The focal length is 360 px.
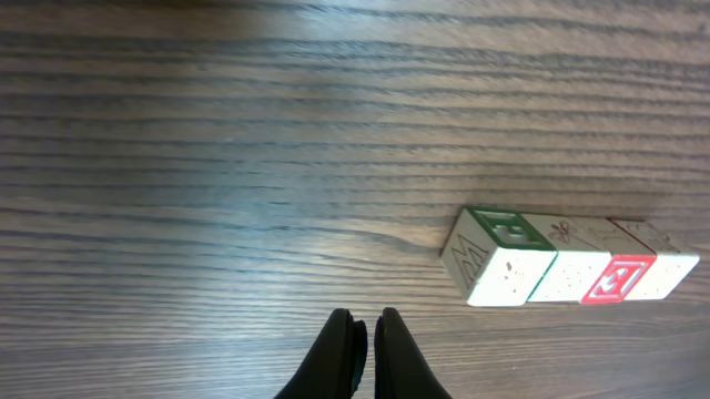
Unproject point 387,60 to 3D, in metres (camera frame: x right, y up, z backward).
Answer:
(0.010, 0.045, -0.116)

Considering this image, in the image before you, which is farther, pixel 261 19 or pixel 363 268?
pixel 363 268

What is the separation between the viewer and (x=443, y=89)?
12.6cm

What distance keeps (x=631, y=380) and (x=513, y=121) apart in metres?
0.326

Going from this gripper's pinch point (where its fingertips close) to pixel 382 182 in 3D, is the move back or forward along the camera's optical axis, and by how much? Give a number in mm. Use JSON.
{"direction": "forward", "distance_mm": 46}

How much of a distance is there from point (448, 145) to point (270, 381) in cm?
15.5

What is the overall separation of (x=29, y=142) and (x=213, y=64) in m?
0.058

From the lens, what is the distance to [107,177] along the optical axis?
0.376 feet

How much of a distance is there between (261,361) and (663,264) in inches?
7.90

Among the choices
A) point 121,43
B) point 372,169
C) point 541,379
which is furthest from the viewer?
point 541,379

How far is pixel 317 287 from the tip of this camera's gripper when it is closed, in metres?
0.070

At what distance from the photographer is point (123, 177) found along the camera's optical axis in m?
0.116

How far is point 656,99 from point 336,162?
0.458ft

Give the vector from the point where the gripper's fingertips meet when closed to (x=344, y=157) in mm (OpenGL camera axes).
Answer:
(-3, 49, -36)

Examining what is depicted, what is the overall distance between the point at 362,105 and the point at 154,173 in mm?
72

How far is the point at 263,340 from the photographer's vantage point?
0.174m

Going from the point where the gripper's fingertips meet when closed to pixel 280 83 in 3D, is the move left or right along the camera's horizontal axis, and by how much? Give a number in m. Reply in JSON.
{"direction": "left", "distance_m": 0.023}

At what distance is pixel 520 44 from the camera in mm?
124

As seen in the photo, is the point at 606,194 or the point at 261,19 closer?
the point at 261,19

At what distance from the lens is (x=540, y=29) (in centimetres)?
12.3

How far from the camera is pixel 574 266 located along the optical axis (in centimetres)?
15.0

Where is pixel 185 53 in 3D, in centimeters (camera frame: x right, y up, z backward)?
(-4.8, 4.2, -10.1)

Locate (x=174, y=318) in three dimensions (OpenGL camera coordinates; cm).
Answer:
(-7.8, -5.1, -15.3)

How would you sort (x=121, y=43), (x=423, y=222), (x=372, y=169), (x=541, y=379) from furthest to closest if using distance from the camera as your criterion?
1. (x=541, y=379)
2. (x=423, y=222)
3. (x=372, y=169)
4. (x=121, y=43)

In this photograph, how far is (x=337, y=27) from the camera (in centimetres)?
10.7

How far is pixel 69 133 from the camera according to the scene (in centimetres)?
10.5
